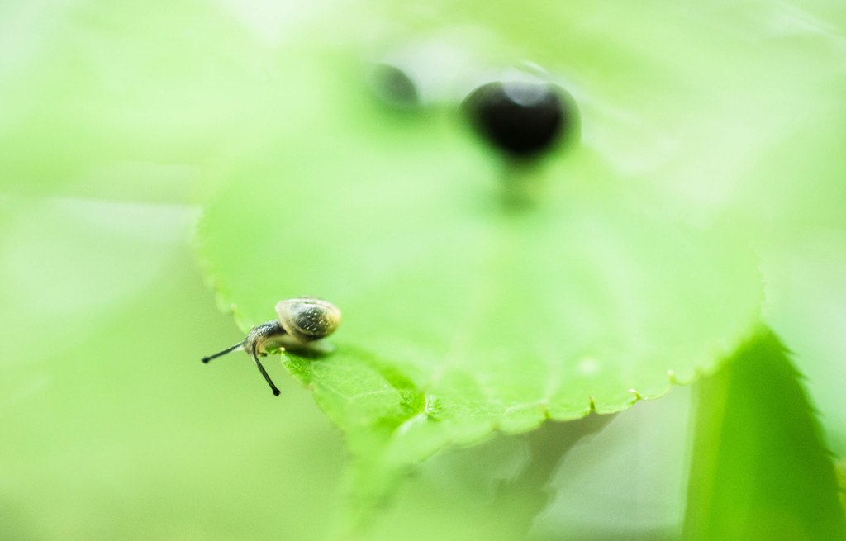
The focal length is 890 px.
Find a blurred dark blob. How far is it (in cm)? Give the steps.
Position in the image: (523, 116)
Edges: (462, 107), (578, 122)
Size in the image = √((578 − 462)² + (122 − 107)²) = 117 px
Physical size ≈ 1.3 cm
Depth = focal length × physical size / size in the image = 890 × 1.3 / 117 = 9.9 cm
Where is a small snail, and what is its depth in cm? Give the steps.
Position in the image: (288, 329)
Edges: (204, 361), (334, 305)
Size in the image = √((334 − 204)² + (361 − 305)²) = 142 px
Physical size ≈ 1.1 cm
Depth = focal length × physical size / size in the image = 890 × 1.1 / 142 = 6.9 cm
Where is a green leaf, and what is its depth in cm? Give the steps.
Position in the image: (462, 277)
Edges: (208, 209), (733, 348)
Size in the image = √((733 − 208)² + (348 − 209)²) = 543 px
Physical size ≈ 4.9 cm
Depth = focal length × physical size / size in the image = 890 × 4.9 / 543 = 8.0 cm
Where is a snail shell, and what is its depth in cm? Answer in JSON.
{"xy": [308, 318], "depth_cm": 6.9}
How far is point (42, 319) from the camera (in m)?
0.098
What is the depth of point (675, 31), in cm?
11.9
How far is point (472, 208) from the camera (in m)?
0.092
